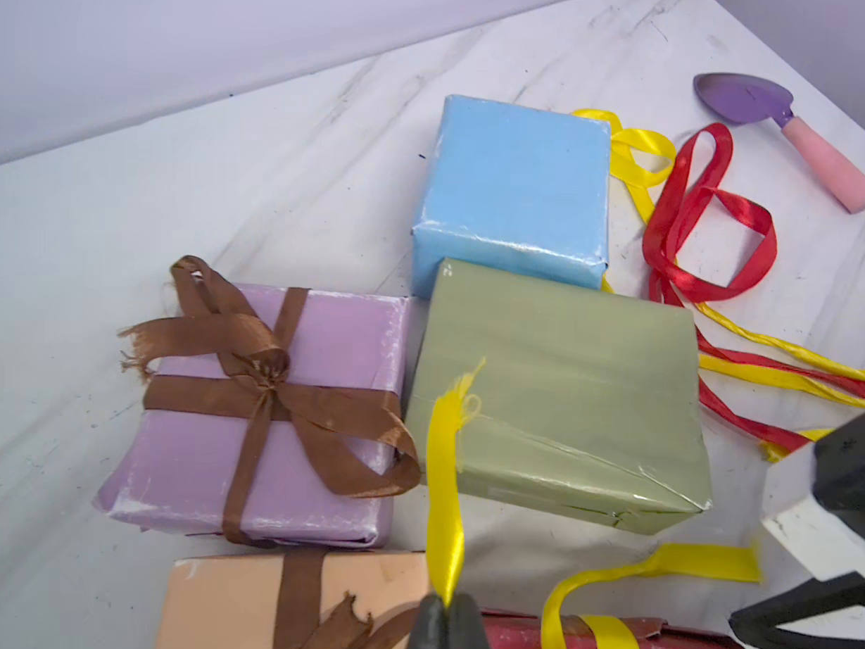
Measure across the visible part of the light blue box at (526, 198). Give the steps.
Real span ≈ 12.9 cm
Edges: (422, 197), (607, 200)
Span in pixels = √((607 − 422)² + (200 − 197)²) = 185 px
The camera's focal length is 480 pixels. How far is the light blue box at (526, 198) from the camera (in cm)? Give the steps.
Depth = focal length × real span / span in pixels = 480 × 12.9 / 185 = 33.5 cm
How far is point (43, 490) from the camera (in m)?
0.31
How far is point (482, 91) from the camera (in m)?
0.49
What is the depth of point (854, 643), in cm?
21.8
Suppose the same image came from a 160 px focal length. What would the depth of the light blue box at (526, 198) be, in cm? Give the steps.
Depth = focal length × real span / span in pixels = 160 × 12.9 / 185 = 11.2 cm
